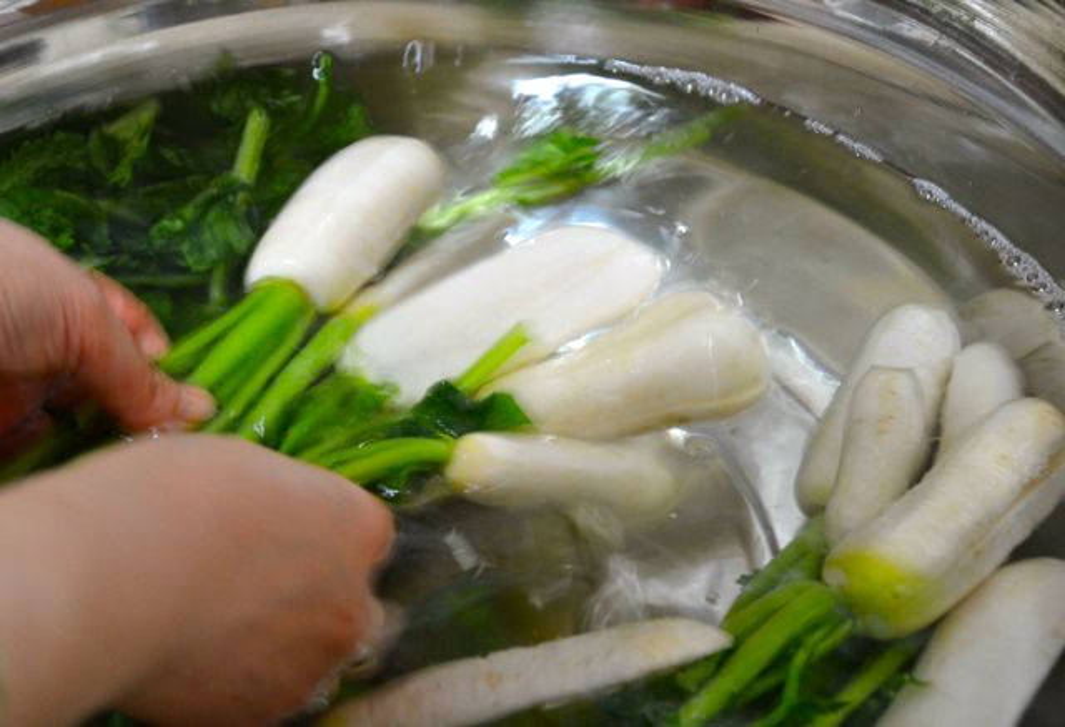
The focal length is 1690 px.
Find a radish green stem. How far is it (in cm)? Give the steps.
Position in the image: (300, 376)
Edges: (247, 438), (361, 310)
Apparent size = √((361 − 247)² + (438 − 310)²) = 171 px
Actual size ≈ 6.1 cm
Distance = focal length × actual size / apparent size = 1690 × 6.1 / 171 = 60.3 cm
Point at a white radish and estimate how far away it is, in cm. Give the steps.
Position in the image: (506, 300)
Edges: (340, 366), (656, 253)
Apparent size = √((656 − 340)² + (366 − 253)²) = 336 px
Actual size ≈ 12.6 cm
Distance = focal length × actual size / apparent size = 1690 × 12.6 / 336 = 63.4 cm
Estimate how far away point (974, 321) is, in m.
0.650
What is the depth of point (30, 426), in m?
0.574
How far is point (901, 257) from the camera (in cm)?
67.7
